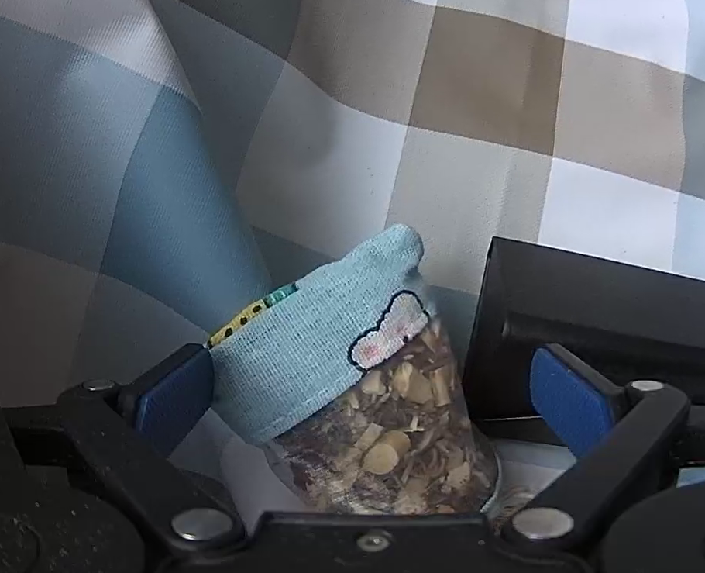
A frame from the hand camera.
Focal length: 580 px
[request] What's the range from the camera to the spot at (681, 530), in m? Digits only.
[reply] 0.057
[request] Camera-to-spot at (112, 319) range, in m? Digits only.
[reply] 0.173
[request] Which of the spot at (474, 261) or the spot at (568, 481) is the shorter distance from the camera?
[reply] spot at (568, 481)
